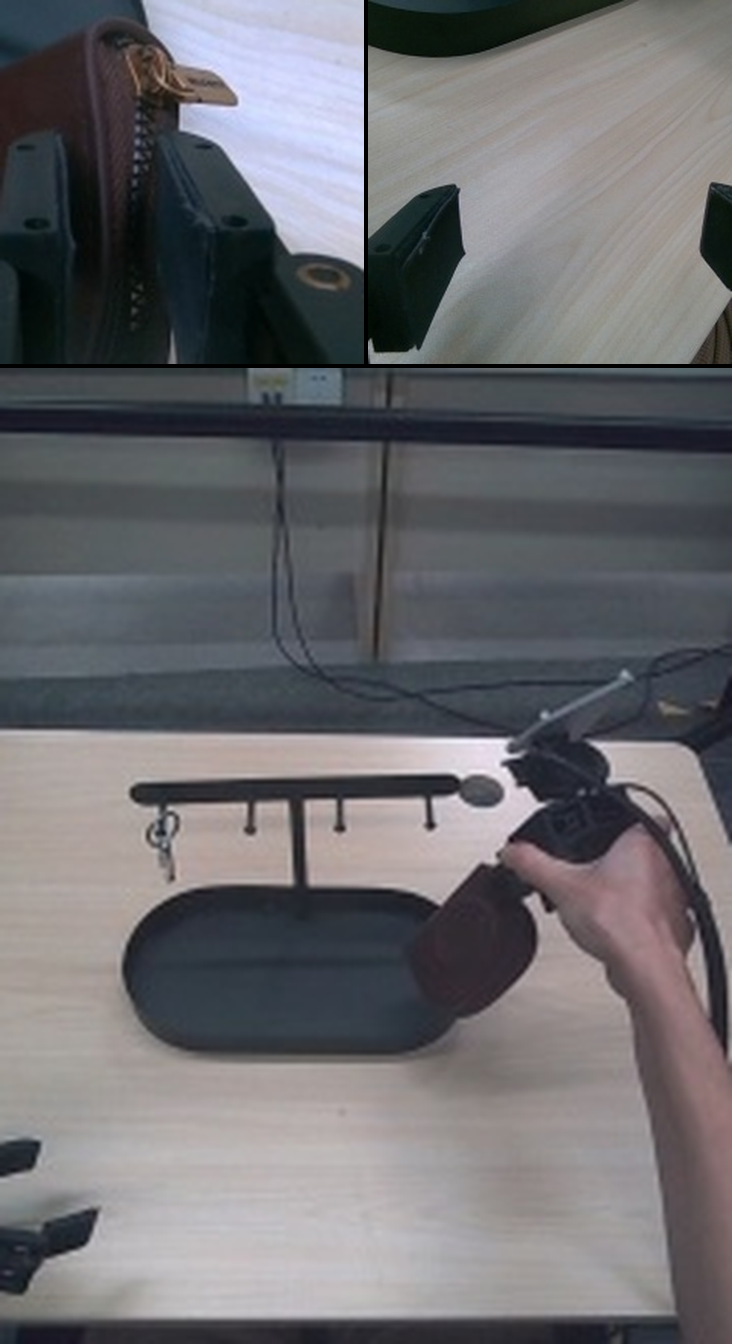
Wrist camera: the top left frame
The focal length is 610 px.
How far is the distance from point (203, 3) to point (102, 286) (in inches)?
6.67

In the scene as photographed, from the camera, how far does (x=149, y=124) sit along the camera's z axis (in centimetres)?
12.4

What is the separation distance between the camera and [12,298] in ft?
0.220

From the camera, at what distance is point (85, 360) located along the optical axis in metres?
0.118

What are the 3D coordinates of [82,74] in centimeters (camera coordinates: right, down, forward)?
(-2.0, -2.2, 12.2)

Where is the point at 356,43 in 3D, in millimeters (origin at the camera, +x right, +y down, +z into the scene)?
(67, -55, 256)

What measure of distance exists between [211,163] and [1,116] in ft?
0.196

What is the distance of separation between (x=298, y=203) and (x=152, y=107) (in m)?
0.141

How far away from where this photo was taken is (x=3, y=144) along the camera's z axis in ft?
0.431

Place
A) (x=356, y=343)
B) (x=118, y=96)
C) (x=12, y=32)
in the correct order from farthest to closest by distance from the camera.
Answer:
1. (x=12, y=32)
2. (x=118, y=96)
3. (x=356, y=343)

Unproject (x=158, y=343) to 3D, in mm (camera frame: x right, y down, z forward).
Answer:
(-5, 33, 129)

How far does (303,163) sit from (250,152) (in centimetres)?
2.1

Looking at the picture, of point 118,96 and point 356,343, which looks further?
point 118,96

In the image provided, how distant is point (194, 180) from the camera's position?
9.1 centimetres

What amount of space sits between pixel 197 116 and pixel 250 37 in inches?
1.50

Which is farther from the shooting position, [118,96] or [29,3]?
[29,3]

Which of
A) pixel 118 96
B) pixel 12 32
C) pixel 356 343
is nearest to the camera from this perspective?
pixel 356 343

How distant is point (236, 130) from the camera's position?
25.4 centimetres

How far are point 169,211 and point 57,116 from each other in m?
0.042

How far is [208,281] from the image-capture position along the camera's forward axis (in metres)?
0.080

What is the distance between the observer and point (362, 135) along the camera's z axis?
0.840ft

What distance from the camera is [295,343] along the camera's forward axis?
6.9cm
